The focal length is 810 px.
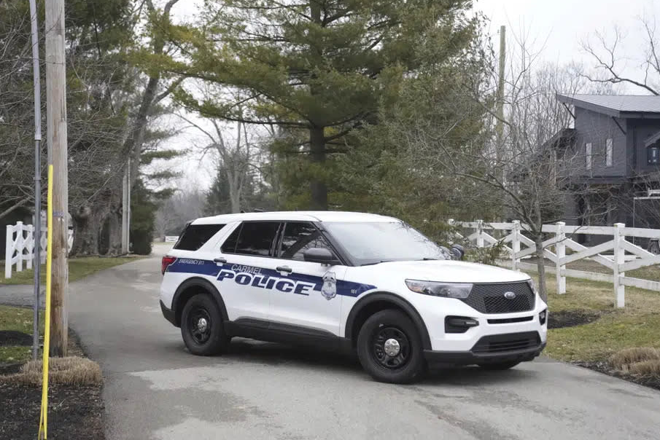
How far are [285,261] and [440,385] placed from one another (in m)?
2.34

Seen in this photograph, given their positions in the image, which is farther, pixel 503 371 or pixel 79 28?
pixel 79 28

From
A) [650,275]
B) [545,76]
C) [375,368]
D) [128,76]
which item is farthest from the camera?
[128,76]

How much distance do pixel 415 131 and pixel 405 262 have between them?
7734 mm

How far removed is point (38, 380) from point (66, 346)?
78.5 inches

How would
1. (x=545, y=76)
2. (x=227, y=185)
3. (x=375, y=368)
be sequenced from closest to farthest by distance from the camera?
(x=375, y=368)
(x=545, y=76)
(x=227, y=185)

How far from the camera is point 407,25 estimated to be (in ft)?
68.9

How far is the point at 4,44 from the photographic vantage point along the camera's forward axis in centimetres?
1026

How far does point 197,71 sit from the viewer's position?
22.7 meters

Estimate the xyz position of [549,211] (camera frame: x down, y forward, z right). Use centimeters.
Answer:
(-20, 1960, 529)

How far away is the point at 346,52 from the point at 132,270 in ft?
35.6

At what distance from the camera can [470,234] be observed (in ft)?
63.8

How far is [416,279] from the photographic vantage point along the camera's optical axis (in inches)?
314

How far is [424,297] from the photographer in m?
7.83

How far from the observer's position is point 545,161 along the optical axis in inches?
505

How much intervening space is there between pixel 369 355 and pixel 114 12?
57.3ft

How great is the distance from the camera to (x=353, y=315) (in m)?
8.35

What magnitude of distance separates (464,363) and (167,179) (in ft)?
154

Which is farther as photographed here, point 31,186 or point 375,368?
point 31,186

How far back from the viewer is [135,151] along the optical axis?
39024 mm

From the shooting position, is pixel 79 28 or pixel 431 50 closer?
pixel 431 50

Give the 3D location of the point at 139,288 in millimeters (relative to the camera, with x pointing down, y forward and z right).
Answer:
(1739, 20753, -4856)

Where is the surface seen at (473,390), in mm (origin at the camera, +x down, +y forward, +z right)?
(1625, 7777, 1372)
